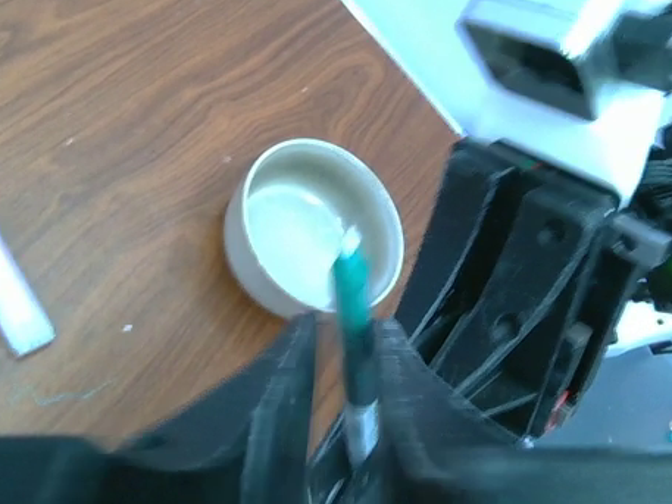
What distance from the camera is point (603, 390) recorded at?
649 mm

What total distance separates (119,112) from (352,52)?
0.922ft

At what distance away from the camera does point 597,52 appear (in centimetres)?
14.6

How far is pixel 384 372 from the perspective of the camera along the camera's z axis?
0.337 feet

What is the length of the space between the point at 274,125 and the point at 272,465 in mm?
477

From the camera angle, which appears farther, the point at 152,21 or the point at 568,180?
the point at 152,21

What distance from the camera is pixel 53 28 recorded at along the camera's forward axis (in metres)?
0.438

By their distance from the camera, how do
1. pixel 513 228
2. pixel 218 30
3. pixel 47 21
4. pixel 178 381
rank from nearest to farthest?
pixel 513 228, pixel 178 381, pixel 47 21, pixel 218 30

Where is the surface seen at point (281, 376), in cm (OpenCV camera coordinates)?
(-0.9, 2.2, 10.2)

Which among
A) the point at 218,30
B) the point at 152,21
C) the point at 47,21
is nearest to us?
the point at 47,21

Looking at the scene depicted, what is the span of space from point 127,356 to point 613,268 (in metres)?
0.312

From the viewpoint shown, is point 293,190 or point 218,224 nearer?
point 218,224

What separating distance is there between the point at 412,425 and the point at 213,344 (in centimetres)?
35.8

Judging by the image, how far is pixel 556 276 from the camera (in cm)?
16.8

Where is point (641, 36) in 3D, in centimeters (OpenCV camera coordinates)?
(7.9, -5.6, 14.1)

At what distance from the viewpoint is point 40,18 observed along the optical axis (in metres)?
0.434

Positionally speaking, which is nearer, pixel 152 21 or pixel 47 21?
pixel 47 21

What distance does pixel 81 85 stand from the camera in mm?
435

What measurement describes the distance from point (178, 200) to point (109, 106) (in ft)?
0.286

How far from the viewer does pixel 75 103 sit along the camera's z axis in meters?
0.427

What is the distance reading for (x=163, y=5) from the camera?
1.651 feet

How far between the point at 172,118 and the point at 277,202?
0.107 metres

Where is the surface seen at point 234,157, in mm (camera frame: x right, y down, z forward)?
(-85, -80, 488)
